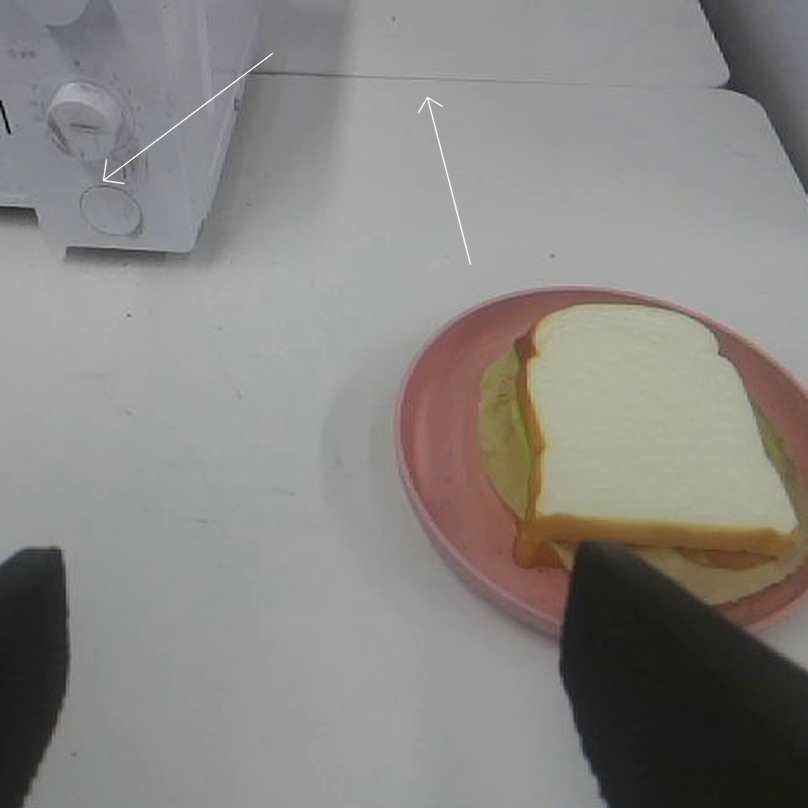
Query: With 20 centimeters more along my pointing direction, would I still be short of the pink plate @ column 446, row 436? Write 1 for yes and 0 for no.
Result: 1
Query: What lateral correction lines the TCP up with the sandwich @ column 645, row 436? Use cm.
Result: 15.2 to the right
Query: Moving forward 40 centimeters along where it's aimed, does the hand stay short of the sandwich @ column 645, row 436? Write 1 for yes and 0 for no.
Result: 0
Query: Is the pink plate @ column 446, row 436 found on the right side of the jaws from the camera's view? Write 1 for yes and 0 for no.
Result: 1
